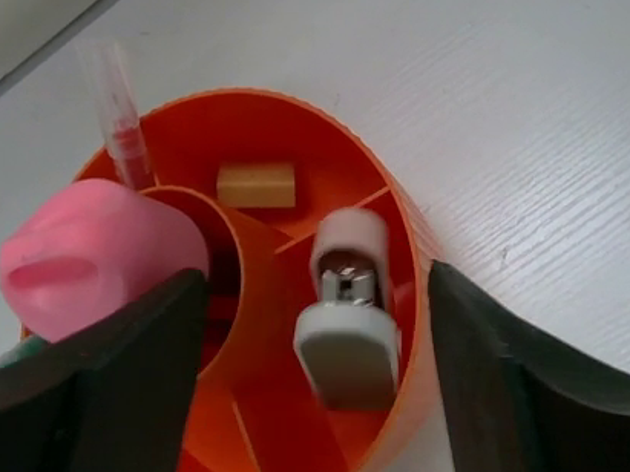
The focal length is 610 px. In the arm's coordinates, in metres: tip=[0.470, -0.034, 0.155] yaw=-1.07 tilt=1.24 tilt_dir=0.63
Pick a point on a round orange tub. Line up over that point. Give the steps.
Round orange tub: at (265, 457)
Spot straight below the gripper: (345, 292)
Gap right in the picture: about -0.033 m
Gap up in the picture: about -0.044 m
Picture right, in the arm's axes = (cos(yaw), sin(yaw)) = (cos(-1.07), sin(-1.07)) = (0.480, -0.877)
Picture up, in the arm's axes = (-sin(yaw), cos(yaw)) = (0.877, 0.480)
Move = gap right * picture right + gap up * picture up = -0.033 * (0.480, -0.877) + (-0.044) * (0.877, 0.480) = (-0.054, 0.008) m
New position = tip + move = (0.470, -0.034) + (-0.054, 0.008) = (0.416, -0.026) m
Length of the move = sqrt((-0.054)^2 + 0.008^2) = 0.055 m
Lined up already (within 0.02 m)? 0.055 >= 0.02, so no
